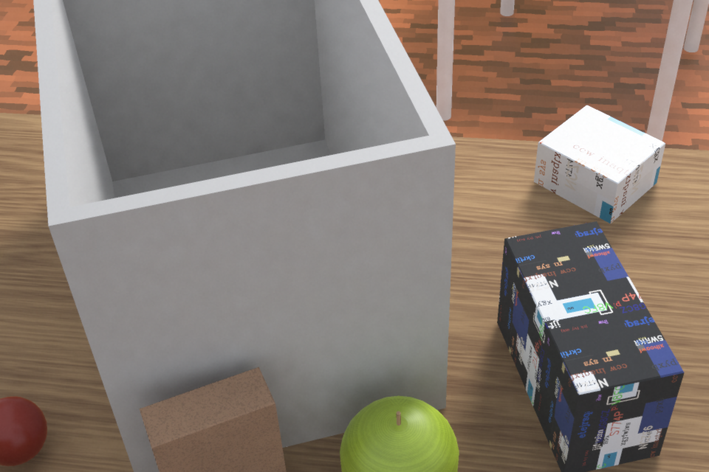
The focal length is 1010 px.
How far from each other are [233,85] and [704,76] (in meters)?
1.39

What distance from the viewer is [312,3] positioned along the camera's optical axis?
76.5 cm

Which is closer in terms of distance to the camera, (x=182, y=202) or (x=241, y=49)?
(x=182, y=202)

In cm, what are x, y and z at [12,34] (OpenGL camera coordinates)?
(-72.6, 42.8, -215.1)

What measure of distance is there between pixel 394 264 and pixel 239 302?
8.6 centimetres

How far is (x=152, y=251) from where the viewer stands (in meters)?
0.50

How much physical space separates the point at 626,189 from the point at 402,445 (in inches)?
12.09

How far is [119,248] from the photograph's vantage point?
49.4 cm

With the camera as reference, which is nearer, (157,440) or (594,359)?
(157,440)

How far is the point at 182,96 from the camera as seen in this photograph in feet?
2.60

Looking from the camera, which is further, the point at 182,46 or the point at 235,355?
the point at 182,46

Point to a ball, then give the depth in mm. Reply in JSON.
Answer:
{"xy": [21, 431], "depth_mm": 615}

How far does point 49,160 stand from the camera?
50.9 cm

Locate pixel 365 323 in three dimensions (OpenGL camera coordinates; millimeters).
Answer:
(6, -50, -580)

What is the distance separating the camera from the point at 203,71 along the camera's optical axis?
2.561ft

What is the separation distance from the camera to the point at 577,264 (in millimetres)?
630

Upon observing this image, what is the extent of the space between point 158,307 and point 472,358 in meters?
0.24

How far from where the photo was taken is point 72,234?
1.578ft
